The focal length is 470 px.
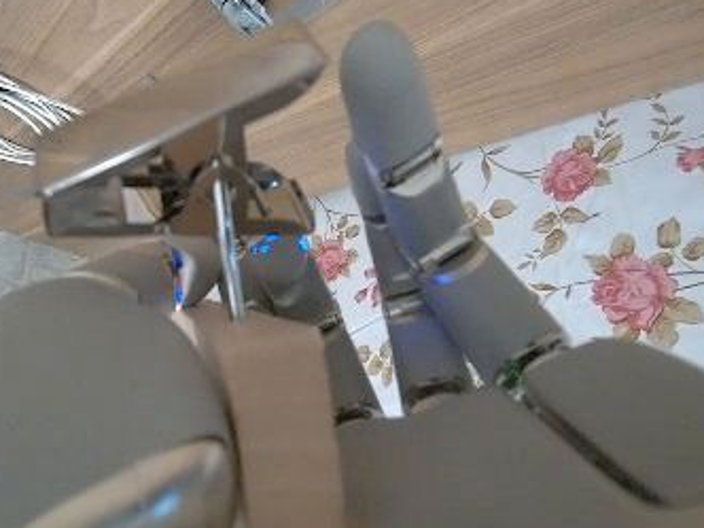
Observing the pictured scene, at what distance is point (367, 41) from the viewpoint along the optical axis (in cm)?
9.2

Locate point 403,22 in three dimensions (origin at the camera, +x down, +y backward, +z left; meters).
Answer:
(-0.173, -0.401, -0.035)

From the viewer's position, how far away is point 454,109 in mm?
508

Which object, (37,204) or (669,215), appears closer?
(669,215)

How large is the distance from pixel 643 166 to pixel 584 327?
0.139 metres

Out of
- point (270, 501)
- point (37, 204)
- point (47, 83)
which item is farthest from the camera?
point (37, 204)

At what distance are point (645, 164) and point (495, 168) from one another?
12.7cm

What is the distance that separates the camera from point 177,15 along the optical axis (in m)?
0.374

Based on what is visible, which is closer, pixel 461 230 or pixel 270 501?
pixel 270 501

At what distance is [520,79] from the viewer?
47.1 centimetres

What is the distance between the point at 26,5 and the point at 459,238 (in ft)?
1.372

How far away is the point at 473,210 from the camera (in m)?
0.566

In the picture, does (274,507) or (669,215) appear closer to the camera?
(274,507)

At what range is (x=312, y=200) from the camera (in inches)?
27.71

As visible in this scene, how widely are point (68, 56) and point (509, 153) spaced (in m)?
0.454

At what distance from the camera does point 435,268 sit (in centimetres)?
11.5

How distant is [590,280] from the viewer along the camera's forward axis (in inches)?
19.15

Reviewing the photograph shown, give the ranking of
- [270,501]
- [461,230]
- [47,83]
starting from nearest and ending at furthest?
[270,501], [461,230], [47,83]

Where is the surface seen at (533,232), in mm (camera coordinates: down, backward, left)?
(-27, -526, -171)

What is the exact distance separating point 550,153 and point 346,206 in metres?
0.241

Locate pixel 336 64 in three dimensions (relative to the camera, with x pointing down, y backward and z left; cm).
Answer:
(-16.2, -43.9, 1.9)

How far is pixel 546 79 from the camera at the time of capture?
0.473m

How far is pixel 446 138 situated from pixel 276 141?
7.26 inches
